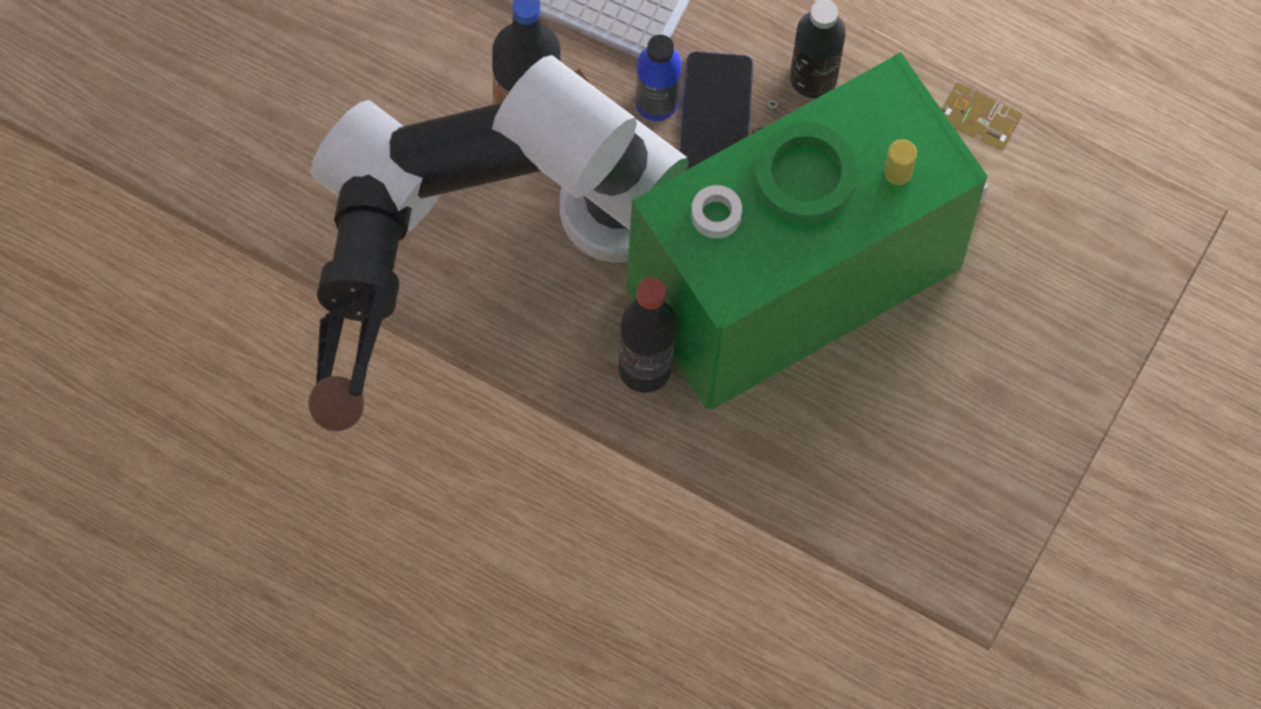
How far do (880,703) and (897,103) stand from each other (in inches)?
41.26

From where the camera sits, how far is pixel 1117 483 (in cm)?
505.5

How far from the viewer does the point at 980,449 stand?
430.0 centimetres

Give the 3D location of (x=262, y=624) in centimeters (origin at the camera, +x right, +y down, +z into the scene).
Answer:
(-47.3, 34.7, 495.6)

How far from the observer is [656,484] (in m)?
5.04

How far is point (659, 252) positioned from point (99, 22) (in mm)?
773

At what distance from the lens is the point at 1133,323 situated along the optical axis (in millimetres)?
4360

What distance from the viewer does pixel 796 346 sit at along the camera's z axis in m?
4.28

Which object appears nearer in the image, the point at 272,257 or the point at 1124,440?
the point at 272,257

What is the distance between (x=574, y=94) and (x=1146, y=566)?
1397 mm

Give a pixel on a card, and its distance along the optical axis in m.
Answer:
(980, 116), 4.447 m

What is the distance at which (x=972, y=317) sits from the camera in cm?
435.7

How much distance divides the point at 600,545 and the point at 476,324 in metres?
0.74

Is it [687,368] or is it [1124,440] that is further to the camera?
[1124,440]

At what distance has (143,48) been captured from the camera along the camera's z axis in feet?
14.60

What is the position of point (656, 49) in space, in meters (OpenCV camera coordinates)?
(0.029, -0.340, 4.306)

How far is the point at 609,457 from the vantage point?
5050mm
